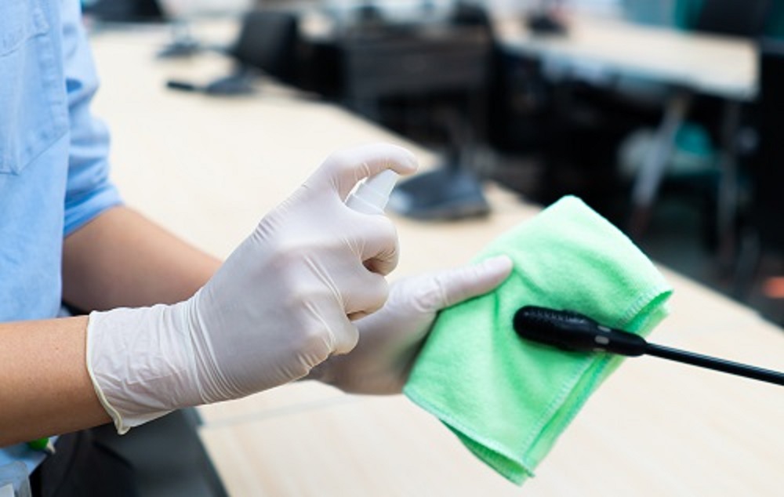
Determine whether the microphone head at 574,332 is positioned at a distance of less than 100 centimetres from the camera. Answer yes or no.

yes

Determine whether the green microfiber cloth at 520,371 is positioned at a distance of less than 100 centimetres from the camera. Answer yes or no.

yes

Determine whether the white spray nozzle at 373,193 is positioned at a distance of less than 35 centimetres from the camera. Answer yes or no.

no

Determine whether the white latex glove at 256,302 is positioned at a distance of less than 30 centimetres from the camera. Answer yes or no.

no

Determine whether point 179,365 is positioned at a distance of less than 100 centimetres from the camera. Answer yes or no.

yes

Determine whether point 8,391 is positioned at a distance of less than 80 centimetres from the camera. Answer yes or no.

yes

